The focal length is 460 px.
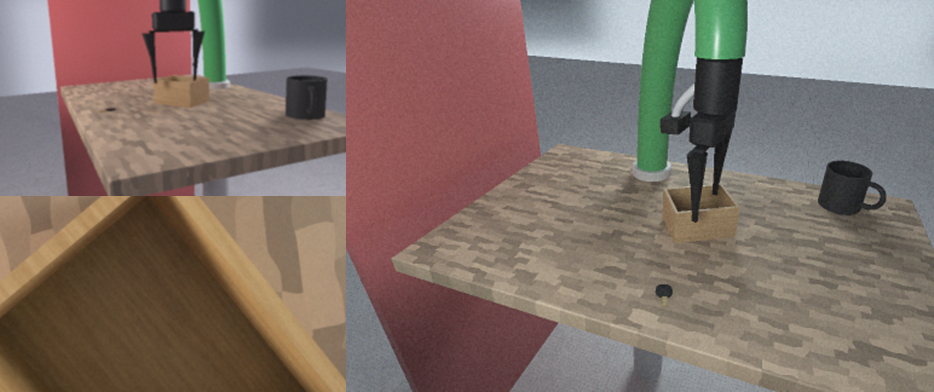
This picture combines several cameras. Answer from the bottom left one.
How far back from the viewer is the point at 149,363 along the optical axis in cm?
17.9

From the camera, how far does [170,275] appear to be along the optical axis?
0.575 feet

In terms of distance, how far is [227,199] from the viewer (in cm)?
17.7

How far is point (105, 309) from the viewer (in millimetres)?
175

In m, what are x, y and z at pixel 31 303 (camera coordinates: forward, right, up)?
(0.171, -0.054, -0.004)

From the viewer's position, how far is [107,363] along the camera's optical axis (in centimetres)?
17.7

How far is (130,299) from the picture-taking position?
0.574 ft

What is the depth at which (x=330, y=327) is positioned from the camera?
0.614ft

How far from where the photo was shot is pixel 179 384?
0.181m

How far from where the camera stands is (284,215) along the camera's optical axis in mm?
180
